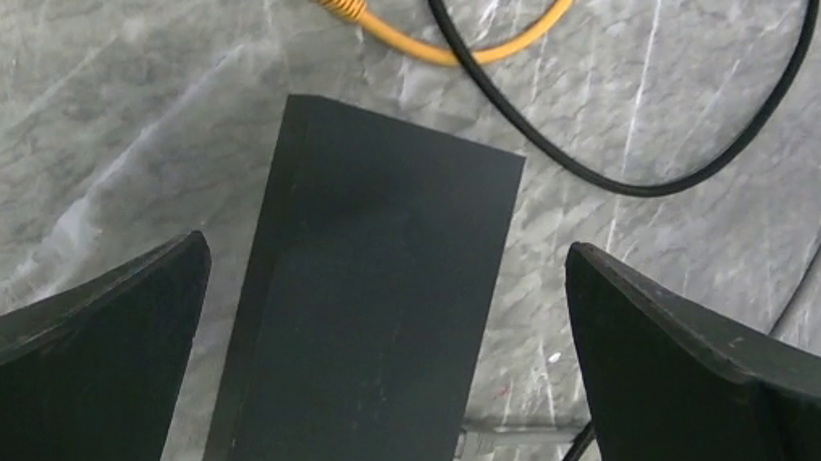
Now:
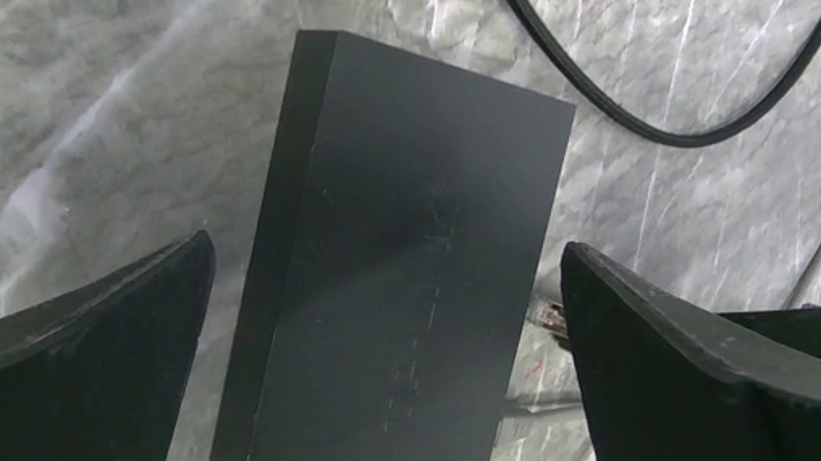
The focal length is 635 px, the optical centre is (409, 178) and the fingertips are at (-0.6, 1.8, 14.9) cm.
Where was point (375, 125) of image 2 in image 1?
[346, 170]
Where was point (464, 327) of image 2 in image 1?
[425, 345]
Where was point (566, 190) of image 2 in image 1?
[527, 232]
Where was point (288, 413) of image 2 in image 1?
[269, 406]
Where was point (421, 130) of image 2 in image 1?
[386, 175]
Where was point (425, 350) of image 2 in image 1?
[390, 361]
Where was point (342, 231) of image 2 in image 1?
[318, 255]
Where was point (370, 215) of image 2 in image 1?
[342, 244]
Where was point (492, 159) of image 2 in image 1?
[449, 202]
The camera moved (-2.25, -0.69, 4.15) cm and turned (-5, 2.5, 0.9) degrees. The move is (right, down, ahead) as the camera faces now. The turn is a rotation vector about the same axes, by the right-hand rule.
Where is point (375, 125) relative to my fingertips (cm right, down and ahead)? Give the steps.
Match in image 1: (346, 170)
Lens distortion: small
With the camera's turn undone = (346, 170) rotated by (5, -2.5, -0.9) degrees = (317, 115)
Parallax in x = 317 - 375 = -58 px
Pixels from centre = 317 - 409 = -92 px
Depth = (focal length * move right - pixels from centre * move ahead) / parallax = (635 * (-2.25) - (-92) * 4.15) / (-58) = (-1428.75 - (-381.8)) / (-58) = -1046.95 / (-58) = 18.1 cm
Right of the camera = (x - centre x) * depth / focal length = (375 - 409) * 18.1 / 635 = -1.0 cm
Down from the camera = (y - centre y) * depth / focal length = (125 - 178) * 18.1 / 635 = -1.5 cm
From the fingertips = (right, down, depth) - fingertips = (-1.0, -1.5, 18.1) - (-0.6, 1.8, 14.9) = (-0.4, -3.3, 3.2) cm
If I closed now, would that point be between the fingertips? no
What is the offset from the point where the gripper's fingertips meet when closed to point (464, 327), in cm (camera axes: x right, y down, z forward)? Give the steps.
Match in image 1: (425, 345)
Lens distortion: small
With the camera's turn undone = (425, 345) rotated by (5, -2.5, -0.9) degrees = (399, 287)
Parallax in x = 399 - 464 = -65 px
Pixels from centre = 399 - 409 = -10 px
Depth = (focal length * move right - pixels from centre * move ahead) / parallax = (635 * (-2.25) - (-10) * 4.15) / (-65) = (-1428.75 - (-41.5)) / (-65) = -1387.25 / (-65) = 21.3 cm
Right of the camera = (x - centre x) * depth / focal length = (464 - 409) * 21.3 / 635 = 1.8 cm
Down from the camera = (y - centre y) * depth / focal length = (327 - 178) * 21.3 / 635 = 5.0 cm
From the fingertips = (right, down, depth) - fingertips = (1.8, 5.0, 21.3) - (-0.6, 1.8, 14.9) = (2.4, 3.2, 6.4) cm
If I closed now, would that point be between the fingertips? no
